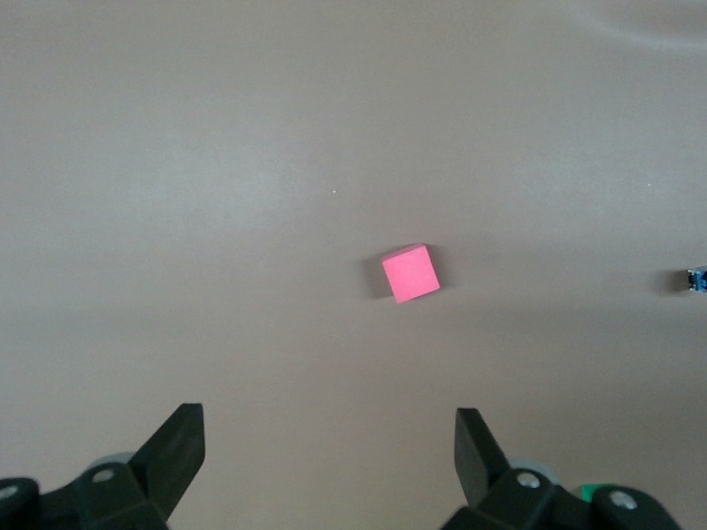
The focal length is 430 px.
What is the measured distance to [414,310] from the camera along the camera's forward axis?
2.032 ft

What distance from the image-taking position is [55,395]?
2.173 feet

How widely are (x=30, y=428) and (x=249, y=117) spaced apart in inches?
23.45

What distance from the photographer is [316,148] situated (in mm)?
597

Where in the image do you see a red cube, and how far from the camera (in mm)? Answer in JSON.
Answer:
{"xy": [410, 273], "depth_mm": 554}

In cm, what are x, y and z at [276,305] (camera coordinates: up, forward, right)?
(-5.2, 62.8, -11.7)

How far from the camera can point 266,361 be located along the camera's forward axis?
0.639 m

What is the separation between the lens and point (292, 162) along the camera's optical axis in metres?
0.601

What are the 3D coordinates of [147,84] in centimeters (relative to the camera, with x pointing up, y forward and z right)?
(26.0, 59.6, -29.4)

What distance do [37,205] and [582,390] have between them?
0.847 meters

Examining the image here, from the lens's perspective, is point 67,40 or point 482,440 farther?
point 67,40

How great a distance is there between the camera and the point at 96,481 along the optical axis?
0.102m

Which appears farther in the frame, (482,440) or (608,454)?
(608,454)

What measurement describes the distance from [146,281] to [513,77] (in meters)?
0.594

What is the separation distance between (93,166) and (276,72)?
29.8 centimetres

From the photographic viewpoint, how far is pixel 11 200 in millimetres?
626

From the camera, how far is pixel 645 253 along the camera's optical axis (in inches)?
23.42
